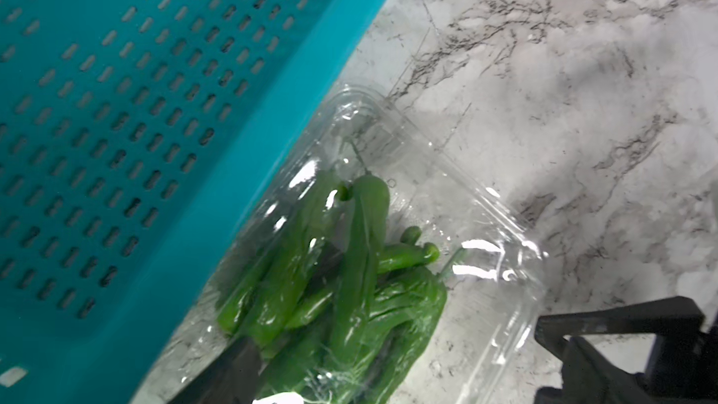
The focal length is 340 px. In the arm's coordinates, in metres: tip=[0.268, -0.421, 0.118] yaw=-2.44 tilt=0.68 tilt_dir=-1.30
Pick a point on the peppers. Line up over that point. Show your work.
Peppers: pixel (355, 271)
Where the gripper would land: (363, 303)
Gap right in the image ≈ -0.002 m
Gap up in the image ≈ 0.013 m
Image right, in the arm's axes = (cos(yaw), sin(yaw)) = (cos(-2.44), sin(-2.44)) = (-0.764, -0.645)
Image up, in the arm's axes = (-sin(yaw), cos(yaw)) = (0.645, -0.764)
Move = gap right × image right + gap up × image up = -0.002 × (-0.764, -0.645) + 0.013 × (0.645, -0.764) = (0.010, -0.009) m
Goal = tip + move = (0.268, -0.421) + (0.010, -0.009) = (0.278, -0.430) m
Distance to move = √(0.010² + (-0.009)²) = 0.013 m
Lined up before moving (within 0.02 m)? 0.013 < 0.02, so yes
